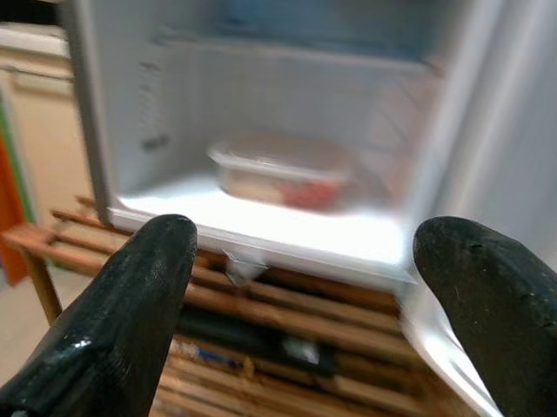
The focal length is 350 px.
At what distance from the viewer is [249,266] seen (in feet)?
1.32

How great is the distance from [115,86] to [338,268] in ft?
1.14

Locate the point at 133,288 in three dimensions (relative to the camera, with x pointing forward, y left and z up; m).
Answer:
(0.063, 0.026, -0.015)

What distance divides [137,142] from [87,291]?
46.9 centimetres

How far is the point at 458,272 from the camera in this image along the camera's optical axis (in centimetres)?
8.2

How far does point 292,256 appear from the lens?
38.5cm

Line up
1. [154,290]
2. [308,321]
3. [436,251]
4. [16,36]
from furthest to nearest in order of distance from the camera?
[16,36] → [308,321] → [436,251] → [154,290]

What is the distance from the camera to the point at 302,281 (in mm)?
401

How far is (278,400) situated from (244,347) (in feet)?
0.27

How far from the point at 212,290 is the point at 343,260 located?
5.67 inches

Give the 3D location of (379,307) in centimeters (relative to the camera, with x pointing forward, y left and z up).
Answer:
(36.3, -10.6, -10.8)

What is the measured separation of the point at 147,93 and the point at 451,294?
49.4 cm

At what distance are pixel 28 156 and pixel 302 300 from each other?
1.03 meters

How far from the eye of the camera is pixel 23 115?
0.96m

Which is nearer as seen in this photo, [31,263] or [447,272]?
[447,272]

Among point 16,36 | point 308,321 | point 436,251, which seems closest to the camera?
point 436,251

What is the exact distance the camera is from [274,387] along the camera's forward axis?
0.48m

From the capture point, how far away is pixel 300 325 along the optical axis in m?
0.34

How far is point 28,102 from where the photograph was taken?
936mm

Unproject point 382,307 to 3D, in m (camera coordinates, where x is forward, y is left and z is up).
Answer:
(0.365, -0.111, -0.108)

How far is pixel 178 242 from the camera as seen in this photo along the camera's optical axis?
0.277 ft

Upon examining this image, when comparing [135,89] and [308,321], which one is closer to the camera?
[308,321]

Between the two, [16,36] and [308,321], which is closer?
[308,321]
